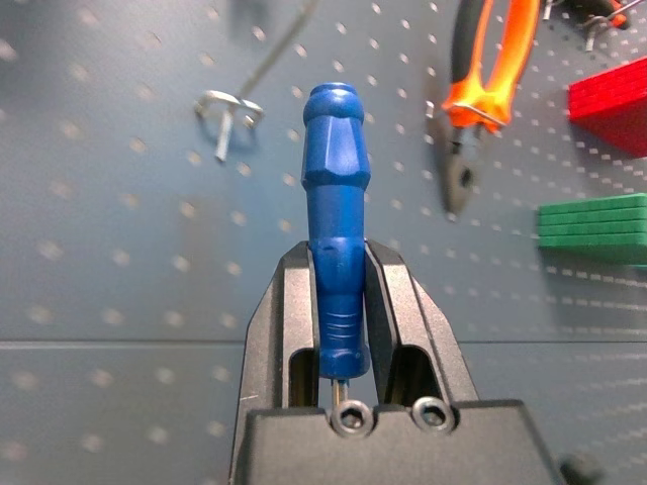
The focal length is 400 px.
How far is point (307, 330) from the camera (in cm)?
8.6
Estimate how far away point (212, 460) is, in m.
0.169
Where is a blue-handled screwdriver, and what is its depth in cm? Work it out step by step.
Pixel: (336, 202)
Edges: (336, 82), (336, 379)
Size in pixels = 379 - 82 = 297 px
Real size ≈ 8.8 cm
Distance from the camera = focal length * real size / size in pixels = 400 * 8.8 / 297 = 11.9 cm
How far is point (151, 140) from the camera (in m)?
0.167
